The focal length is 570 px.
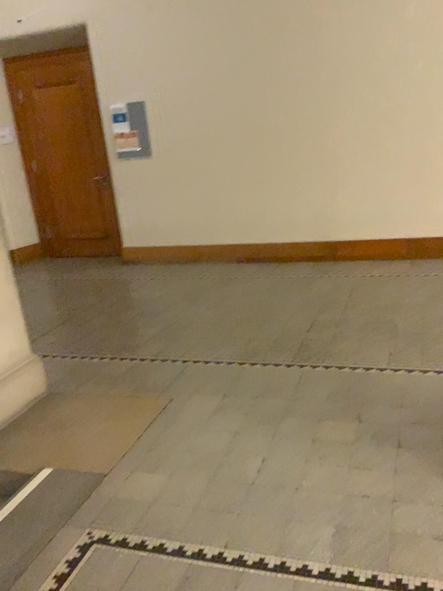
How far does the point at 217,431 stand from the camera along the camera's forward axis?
301cm

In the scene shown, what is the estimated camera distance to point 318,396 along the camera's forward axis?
327cm

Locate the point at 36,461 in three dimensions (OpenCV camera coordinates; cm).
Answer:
(-93, 84, 291)

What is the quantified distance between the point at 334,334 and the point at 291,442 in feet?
4.72

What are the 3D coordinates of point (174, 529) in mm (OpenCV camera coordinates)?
(-188, 939, 2297)

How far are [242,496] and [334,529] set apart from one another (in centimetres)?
43

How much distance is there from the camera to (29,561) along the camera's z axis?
2.21 m

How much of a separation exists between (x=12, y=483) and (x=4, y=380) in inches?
29.0

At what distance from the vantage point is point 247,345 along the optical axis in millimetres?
4103

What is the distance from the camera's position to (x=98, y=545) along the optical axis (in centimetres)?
226

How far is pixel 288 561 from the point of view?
206cm

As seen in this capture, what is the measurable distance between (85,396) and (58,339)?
113 centimetres

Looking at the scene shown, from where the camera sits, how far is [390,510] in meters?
2.28

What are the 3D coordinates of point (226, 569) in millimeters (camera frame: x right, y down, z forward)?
(17, 991, 2062)

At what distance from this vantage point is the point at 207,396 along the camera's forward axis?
3.43 m

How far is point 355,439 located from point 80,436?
1457mm

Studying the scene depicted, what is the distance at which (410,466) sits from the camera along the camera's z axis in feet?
8.31
